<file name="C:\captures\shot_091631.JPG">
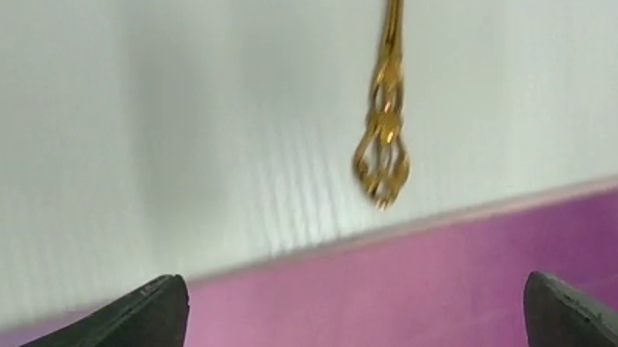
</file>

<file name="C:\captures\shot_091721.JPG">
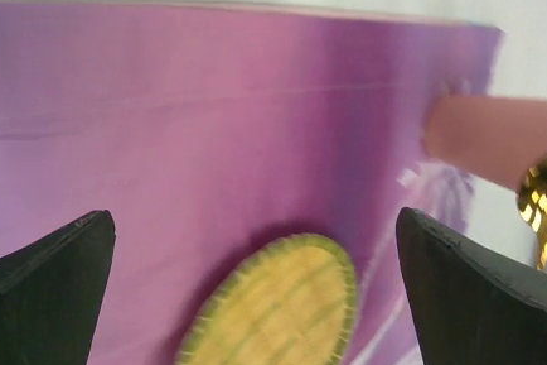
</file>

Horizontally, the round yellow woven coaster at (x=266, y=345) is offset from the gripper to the right.
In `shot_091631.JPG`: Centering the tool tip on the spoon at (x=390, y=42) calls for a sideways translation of 14 millimetres to the right.
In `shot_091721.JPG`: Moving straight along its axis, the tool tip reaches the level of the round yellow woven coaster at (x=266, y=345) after 46 millimetres.
